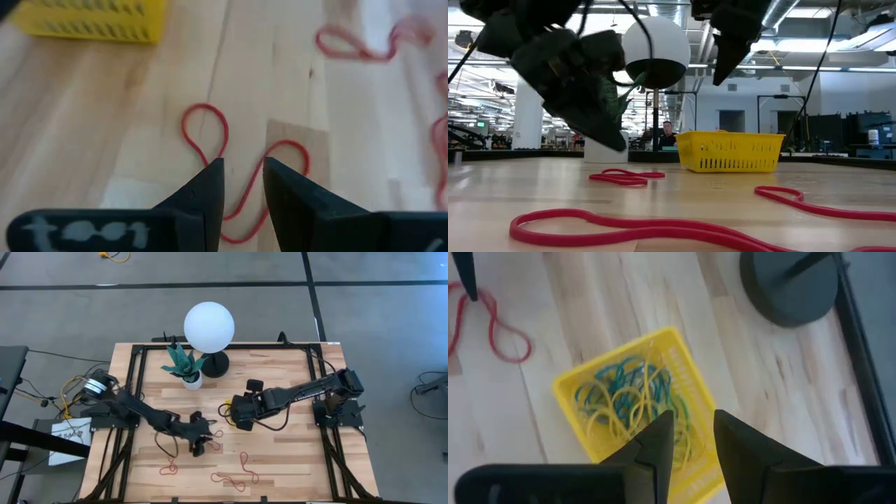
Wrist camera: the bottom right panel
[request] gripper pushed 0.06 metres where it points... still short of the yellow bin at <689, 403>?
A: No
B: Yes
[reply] B: Yes
